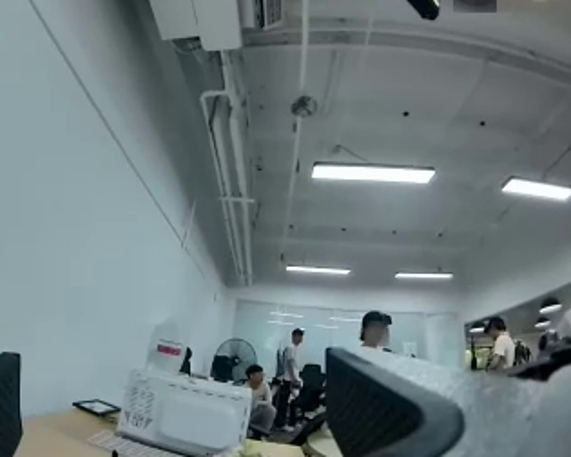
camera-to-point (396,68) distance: 2.6 meters
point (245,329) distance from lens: 5.4 meters
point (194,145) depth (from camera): 2.9 meters
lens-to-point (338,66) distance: 2.6 meters
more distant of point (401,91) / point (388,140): point (388,140)
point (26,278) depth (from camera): 0.7 meters
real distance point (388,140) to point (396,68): 1.1 meters
